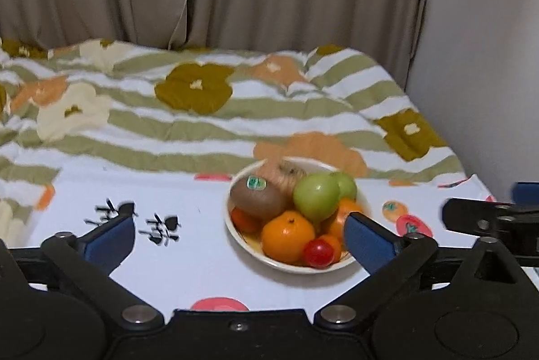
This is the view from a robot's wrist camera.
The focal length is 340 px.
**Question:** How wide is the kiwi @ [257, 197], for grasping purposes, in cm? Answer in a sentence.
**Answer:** The width of the kiwi @ [257, 197] is 4.4 cm.

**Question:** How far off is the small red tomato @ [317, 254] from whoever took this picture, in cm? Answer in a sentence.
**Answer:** In camera coordinates, the small red tomato @ [317, 254] has a depth of 33.8 cm.

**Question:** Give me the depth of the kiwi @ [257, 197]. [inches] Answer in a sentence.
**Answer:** The distance between the lens and the kiwi @ [257, 197] is 14.7 in.

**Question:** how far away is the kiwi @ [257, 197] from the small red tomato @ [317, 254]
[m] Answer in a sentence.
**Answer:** The real-world distance between the small red tomato @ [317, 254] and the kiwi @ [257, 197] is approximately 0.092 m.

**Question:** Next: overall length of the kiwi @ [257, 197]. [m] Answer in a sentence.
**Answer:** The maximum extent of the kiwi @ [257, 197] is roughly 0.063 m.

